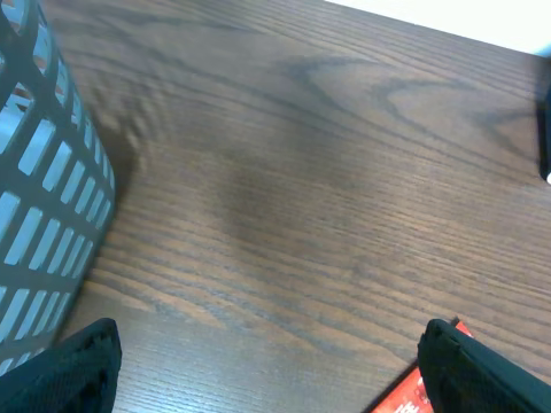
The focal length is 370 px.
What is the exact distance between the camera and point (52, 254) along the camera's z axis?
0.20 meters

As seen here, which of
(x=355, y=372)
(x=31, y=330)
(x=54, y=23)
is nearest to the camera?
(x=31, y=330)

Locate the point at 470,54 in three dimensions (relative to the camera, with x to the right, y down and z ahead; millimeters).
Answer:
(212, -166, 407)

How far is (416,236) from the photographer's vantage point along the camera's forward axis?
0.34m

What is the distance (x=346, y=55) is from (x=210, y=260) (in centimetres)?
25.3

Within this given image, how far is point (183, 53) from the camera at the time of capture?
37.0cm

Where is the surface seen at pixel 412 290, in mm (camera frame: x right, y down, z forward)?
(119, 73, 323)

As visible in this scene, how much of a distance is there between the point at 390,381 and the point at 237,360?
12.5cm

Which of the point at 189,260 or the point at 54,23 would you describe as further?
the point at 54,23

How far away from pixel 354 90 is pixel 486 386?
0.35m

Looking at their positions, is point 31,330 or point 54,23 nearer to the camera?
point 31,330

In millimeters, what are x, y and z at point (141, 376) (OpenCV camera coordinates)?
(-102, 130, 281)

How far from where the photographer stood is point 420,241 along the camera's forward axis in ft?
1.11

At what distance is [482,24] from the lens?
399 millimetres

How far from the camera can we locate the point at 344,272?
0.32 metres

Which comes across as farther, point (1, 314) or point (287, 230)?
point (287, 230)

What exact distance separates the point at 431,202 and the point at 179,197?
23.1 centimetres

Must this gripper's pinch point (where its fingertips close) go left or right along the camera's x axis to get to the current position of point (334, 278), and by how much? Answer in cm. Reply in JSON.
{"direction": "right", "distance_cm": 5.3}

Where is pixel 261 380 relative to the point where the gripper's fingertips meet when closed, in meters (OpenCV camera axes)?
(-0.009, 0.102, 0.195)

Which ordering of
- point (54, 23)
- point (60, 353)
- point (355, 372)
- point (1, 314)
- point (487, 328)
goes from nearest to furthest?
point (60, 353), point (1, 314), point (355, 372), point (487, 328), point (54, 23)

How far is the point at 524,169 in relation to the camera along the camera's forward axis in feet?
1.22

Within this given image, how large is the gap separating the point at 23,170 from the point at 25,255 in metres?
0.04

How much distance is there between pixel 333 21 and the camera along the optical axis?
0.40 metres

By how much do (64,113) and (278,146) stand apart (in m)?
0.21

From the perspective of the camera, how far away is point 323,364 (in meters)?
0.30

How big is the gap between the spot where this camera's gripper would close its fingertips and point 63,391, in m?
0.05

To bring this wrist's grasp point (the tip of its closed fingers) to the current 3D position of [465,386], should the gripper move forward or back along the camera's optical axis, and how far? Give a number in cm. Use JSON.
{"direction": "back", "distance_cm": 1.9}
